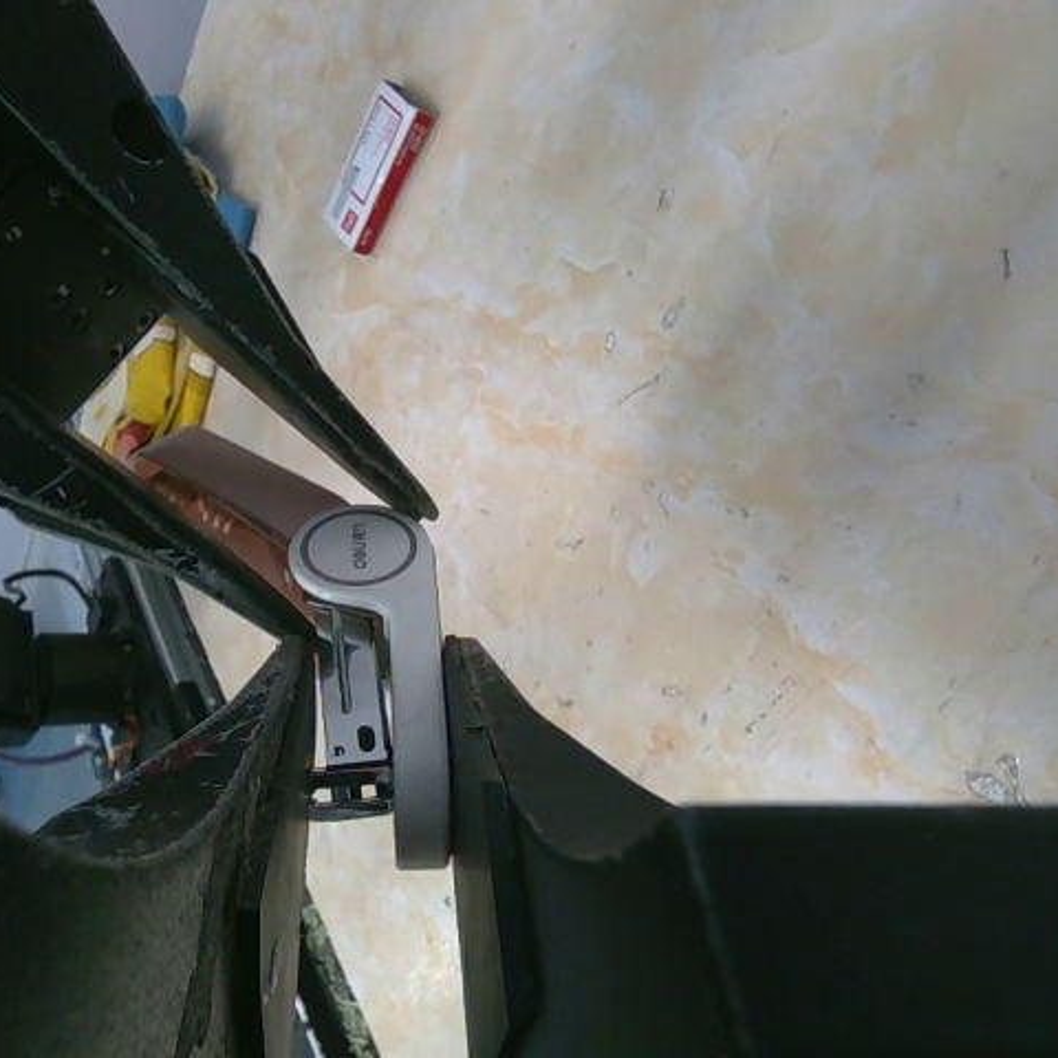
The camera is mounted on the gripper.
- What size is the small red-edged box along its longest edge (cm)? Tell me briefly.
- Roughly 6.8 centimetres at its longest.
